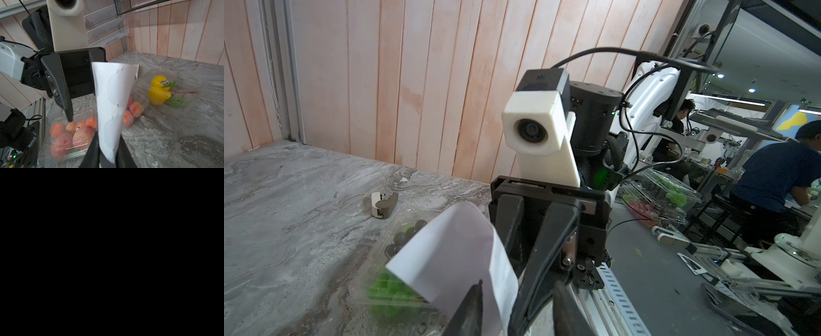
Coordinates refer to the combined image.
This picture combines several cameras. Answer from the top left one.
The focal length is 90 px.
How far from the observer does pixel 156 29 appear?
551mm

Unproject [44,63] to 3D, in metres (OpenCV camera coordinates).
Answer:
(-0.072, -0.020, 0.097)

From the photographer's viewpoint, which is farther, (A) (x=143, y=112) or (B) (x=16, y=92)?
(B) (x=16, y=92)

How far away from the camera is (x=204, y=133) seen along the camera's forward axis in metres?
0.243

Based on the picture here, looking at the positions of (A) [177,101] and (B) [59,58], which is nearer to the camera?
(B) [59,58]

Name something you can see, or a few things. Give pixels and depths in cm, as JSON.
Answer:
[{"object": "curled white sticker sheet", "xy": [112, 94], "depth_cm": 6.0}]

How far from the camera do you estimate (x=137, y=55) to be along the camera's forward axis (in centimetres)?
67.9

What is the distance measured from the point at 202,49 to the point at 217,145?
0.382 m

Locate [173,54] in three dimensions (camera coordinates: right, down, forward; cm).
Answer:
(34.4, -15.5, 54.1)

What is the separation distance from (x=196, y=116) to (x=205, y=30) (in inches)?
13.62

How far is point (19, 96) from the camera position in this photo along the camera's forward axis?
1.809 ft

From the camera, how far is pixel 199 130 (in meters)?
0.250

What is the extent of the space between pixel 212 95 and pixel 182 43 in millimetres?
283

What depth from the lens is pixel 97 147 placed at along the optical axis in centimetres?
7.2

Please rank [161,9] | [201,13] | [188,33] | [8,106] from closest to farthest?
[8,106], [201,13], [188,33], [161,9]

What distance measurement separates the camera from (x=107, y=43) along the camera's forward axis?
0.635 meters

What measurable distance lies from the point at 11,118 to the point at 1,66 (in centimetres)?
20.5

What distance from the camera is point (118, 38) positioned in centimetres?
65.3
